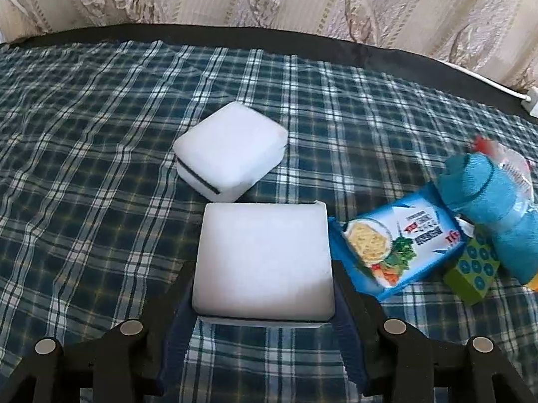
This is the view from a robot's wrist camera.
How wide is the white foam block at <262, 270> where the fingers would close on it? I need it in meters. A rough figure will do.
0.05 m.
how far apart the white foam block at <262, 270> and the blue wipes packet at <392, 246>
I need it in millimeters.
83 mm.
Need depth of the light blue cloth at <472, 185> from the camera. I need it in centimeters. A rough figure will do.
14 cm.
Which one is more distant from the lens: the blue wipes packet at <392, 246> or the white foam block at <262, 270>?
The blue wipes packet.
